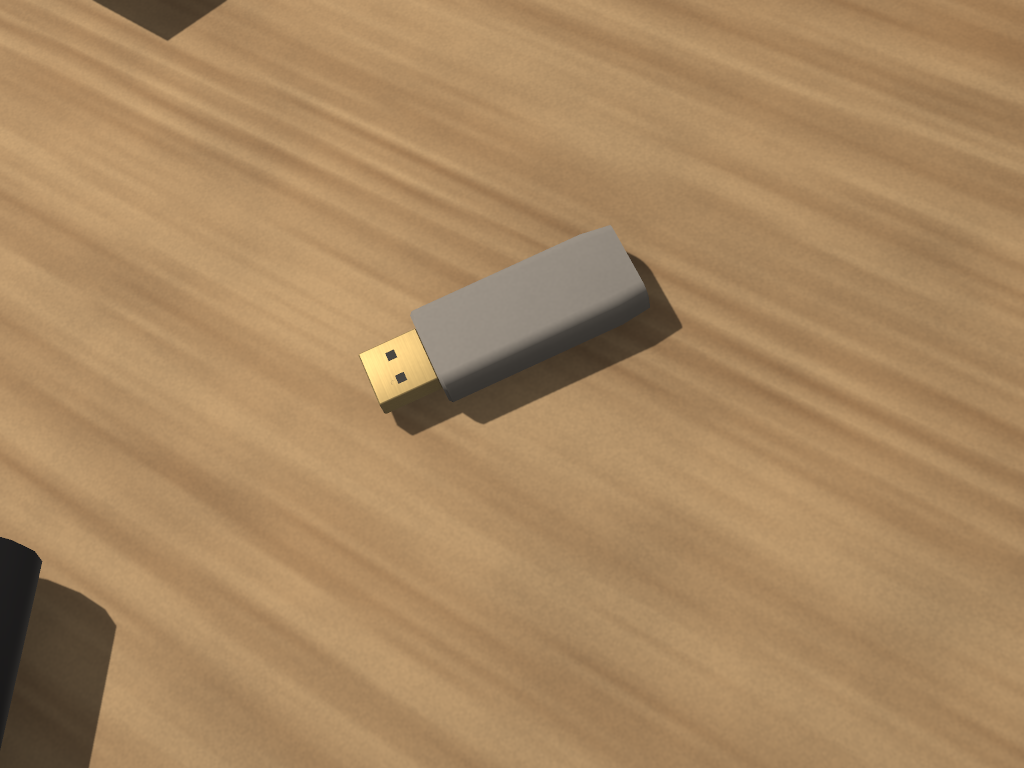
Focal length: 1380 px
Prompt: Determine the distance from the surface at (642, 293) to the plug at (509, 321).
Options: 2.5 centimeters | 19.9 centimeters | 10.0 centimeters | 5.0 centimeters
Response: 2.5 centimeters

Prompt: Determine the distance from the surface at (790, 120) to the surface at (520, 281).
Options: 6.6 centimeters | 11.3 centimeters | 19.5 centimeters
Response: 6.6 centimeters

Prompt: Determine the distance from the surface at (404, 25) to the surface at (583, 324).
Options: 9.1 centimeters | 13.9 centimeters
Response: 9.1 centimeters

